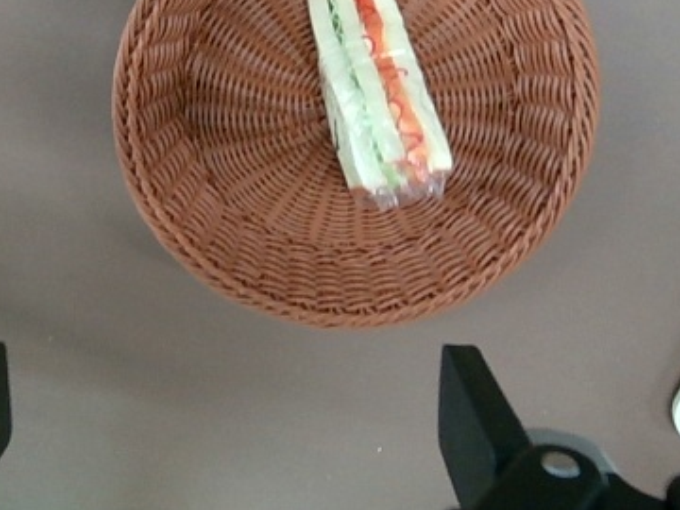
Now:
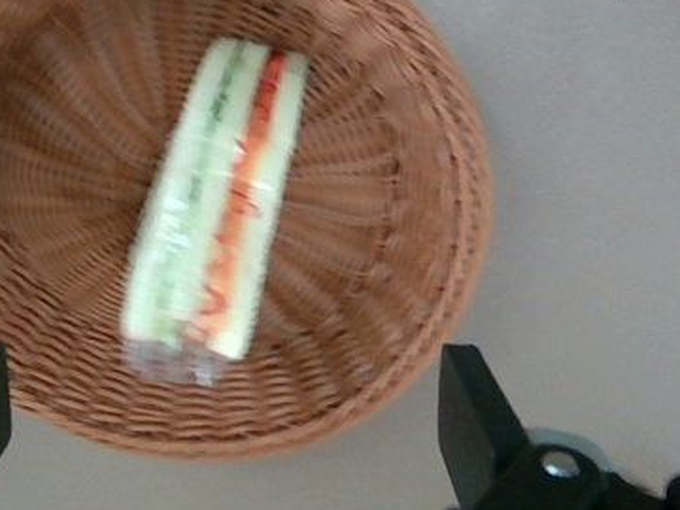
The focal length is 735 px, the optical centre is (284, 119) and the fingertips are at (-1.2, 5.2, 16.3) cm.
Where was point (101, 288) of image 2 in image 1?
[332, 215]
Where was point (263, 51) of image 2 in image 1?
out of view
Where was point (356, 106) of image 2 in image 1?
out of view
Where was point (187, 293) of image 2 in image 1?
[391, 142]
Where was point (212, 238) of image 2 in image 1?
[385, 103]
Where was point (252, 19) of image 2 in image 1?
out of view
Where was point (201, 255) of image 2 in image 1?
[384, 115]
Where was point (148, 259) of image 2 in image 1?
[350, 139]
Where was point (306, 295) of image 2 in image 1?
[483, 133]
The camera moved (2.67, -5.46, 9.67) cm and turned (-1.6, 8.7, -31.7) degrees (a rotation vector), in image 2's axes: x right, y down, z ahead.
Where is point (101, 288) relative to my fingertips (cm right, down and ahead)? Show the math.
In image 1: (332, 215)
Lens distortion: small
Without the rotation = (332, 215) rotated by (1.6, -8.7, 31.7) degrees = (173, 176)
Disparity in y = 176 - 288 = -112 px
Pixels from centre = 176 - 119 = 57 px
Depth = (focal length * move down - pixels from centre * move ahead) / disparity = (735 * (-5.46) - 57 * 9.67) / (-112) = (-4013.1 - 551.19) / (-112) = -4564.29 / (-112) = 40.8 cm
Right of the camera = (x - centre x) * depth / focal length = (101 - 284) * 40.8 / 735 = -10.2 cm
Down from the camera = (y - centre y) * depth / focal length = (288 - 119) * 40.8 / 735 = 9.4 cm
From the fingertips = (right, down, depth) - fingertips = (-10.2, 9.4, 40.8) - (-1.2, 5.2, 16.3) = (-9.0, 4.2, 24.5) cm
Is that point where the fingertips would close? no
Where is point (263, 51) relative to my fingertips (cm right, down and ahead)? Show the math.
In image 1: out of view, so can't triangulate
Estimated depth ~ 35.7 cm
Right of the camera = (x - centre x) * depth / focal length = (263 - 284) * 35.7 / 735 = -1.0 cm
Down from the camera = (y - centre y) * depth / focal length = (51 - 119) * 35.7 / 735 = -3.3 cm
From the fingertips = (right, down, depth) - fingertips = (-1.0, -3.3, 35.7) - (-1.2, 5.2, 16.3) = (0.2, -8.5, 19.4) cm
Is that point where the fingertips would close? no
